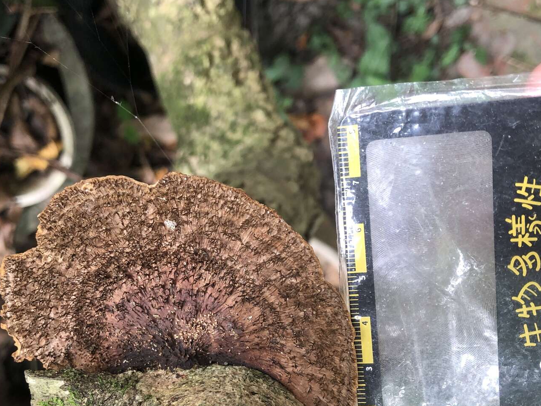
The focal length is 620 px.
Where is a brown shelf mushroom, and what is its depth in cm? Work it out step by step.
Location: (178, 290)
Edges: (9, 256), (352, 332)
Size in pixels = sqrt((352 - 9)^2 + (332 - 256)^2) = 351 px
Actual size ≈ 6.7 cm
Distance = focal length * actual size / size in pixels = 620 * 6.7 / 351 = 11.8 cm
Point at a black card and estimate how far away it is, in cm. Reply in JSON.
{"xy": [520, 285], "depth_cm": 14.4}
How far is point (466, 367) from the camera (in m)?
0.15
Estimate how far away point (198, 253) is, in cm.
11.6
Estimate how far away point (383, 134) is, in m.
0.14
